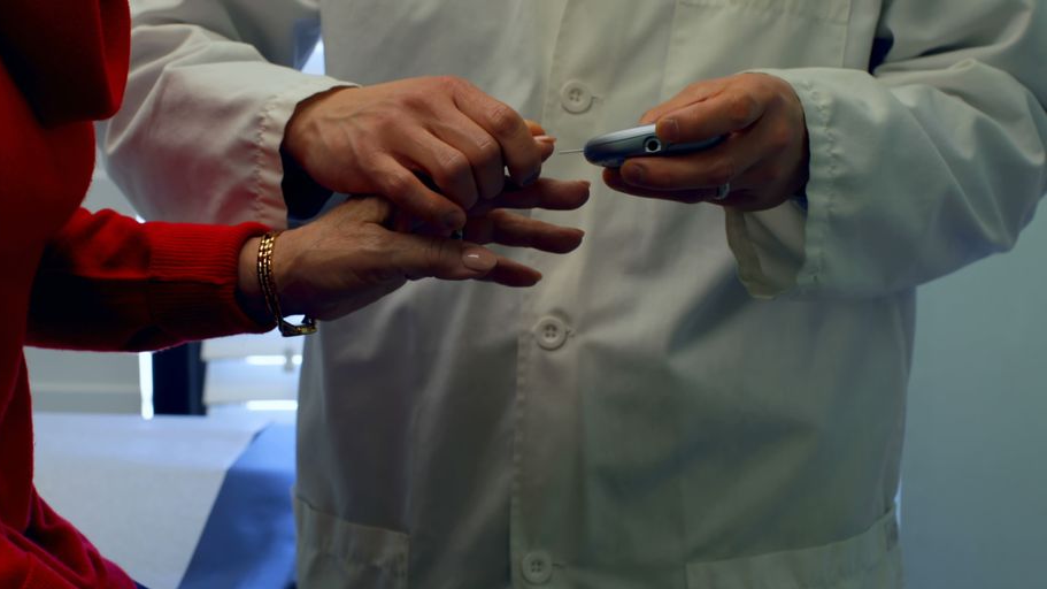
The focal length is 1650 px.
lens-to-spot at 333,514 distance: 1071 mm
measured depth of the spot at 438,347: 1015 mm
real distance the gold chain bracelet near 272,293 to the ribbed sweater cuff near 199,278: 41 mm
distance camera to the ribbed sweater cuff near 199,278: 913 mm
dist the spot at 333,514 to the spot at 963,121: 458 mm
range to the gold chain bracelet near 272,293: 915 mm
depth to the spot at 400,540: 1034 mm
